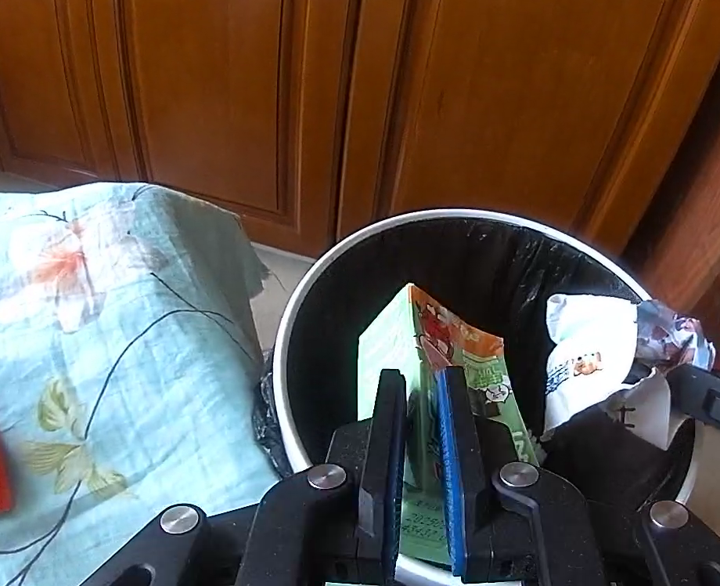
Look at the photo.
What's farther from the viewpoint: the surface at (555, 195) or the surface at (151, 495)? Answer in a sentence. In this photo, of the surface at (555, 195) and the surface at (151, 495), the more distant one is the surface at (555, 195).
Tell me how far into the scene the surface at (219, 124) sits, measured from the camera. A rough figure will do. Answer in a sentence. The image puts the surface at (219, 124) at a depth of 707 millimeters.
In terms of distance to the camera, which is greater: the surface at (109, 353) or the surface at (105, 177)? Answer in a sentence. For the surface at (109, 353) versus the surface at (105, 177), the deeper object is the surface at (105, 177).
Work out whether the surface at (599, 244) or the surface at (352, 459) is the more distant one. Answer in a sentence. Between the surface at (352, 459) and the surface at (599, 244), the one that lies farther from the camera is the surface at (599, 244).
